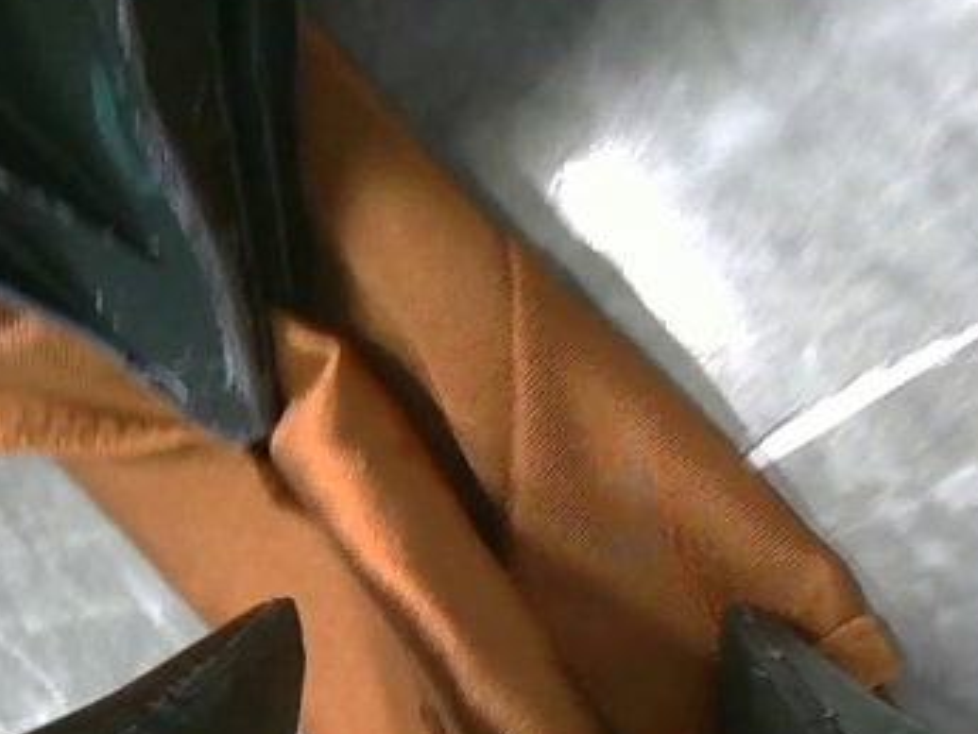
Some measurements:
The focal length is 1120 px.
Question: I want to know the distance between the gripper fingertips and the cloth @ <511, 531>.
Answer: 0.5 inches

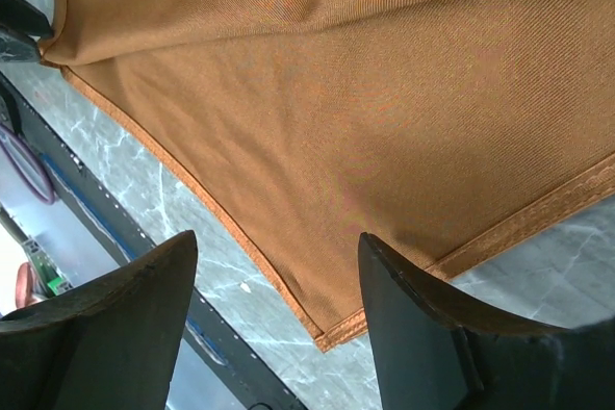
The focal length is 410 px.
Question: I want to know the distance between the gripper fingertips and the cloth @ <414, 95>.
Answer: 2.7 inches

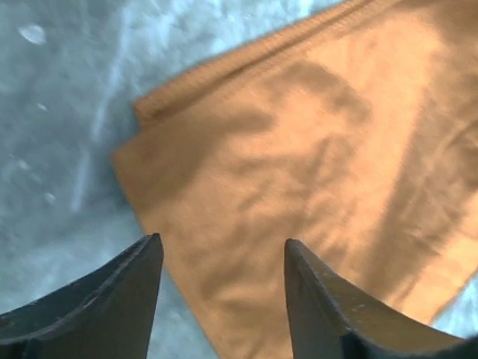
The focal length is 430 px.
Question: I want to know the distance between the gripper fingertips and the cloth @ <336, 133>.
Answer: 4.8 inches

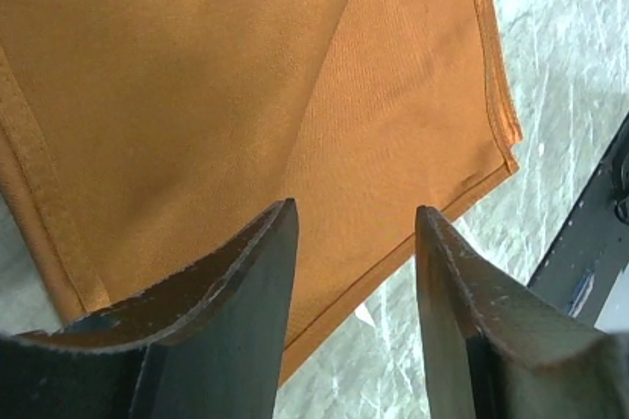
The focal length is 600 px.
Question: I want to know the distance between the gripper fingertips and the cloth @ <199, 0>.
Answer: 3.6 inches

